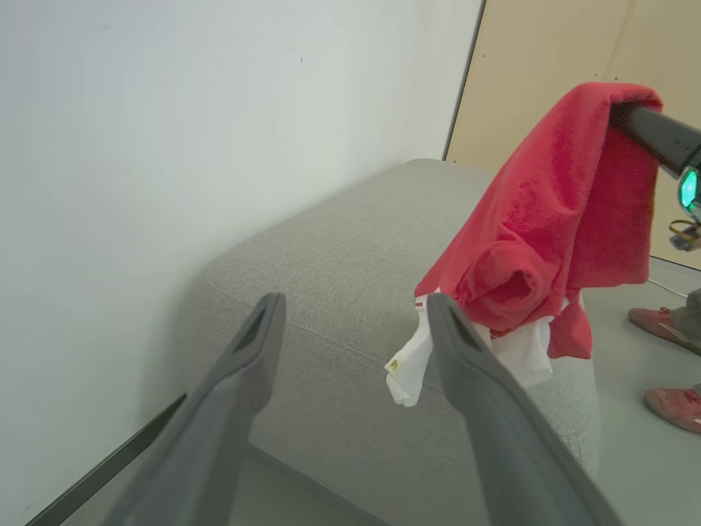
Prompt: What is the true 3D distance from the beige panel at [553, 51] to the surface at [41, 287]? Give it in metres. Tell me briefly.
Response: The distance separating the beige panel at [553, 51] and the surface at [41, 287] is roughly 1.783 metres.

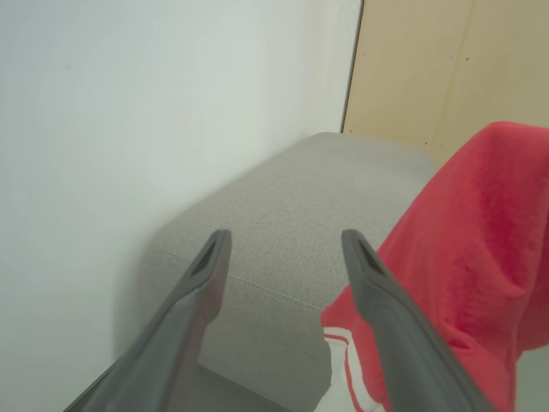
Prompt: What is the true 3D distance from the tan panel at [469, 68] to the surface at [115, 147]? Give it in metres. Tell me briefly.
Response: The distance separating the tan panel at [469, 68] and the surface at [115, 147] is roughly 1.707 metres.

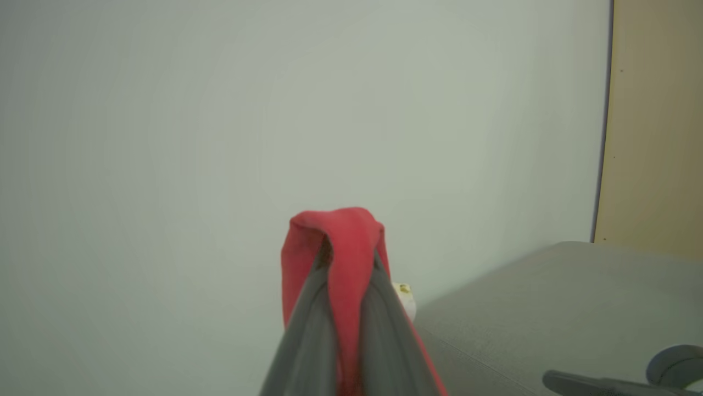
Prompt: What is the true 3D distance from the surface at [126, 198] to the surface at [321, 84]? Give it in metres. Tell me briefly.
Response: The distance separating the surface at [126, 198] and the surface at [321, 84] is roughly 0.383 metres.

